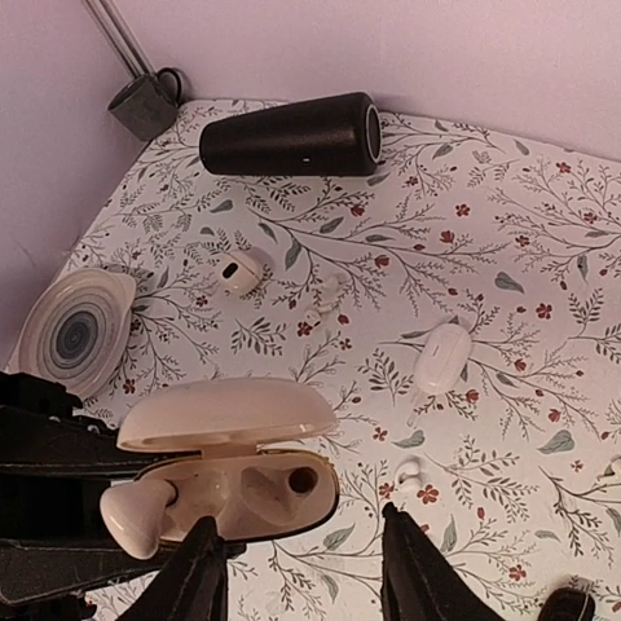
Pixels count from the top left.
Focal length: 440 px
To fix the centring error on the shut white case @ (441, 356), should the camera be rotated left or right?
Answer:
right
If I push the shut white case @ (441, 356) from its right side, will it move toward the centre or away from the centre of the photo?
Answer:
toward the centre
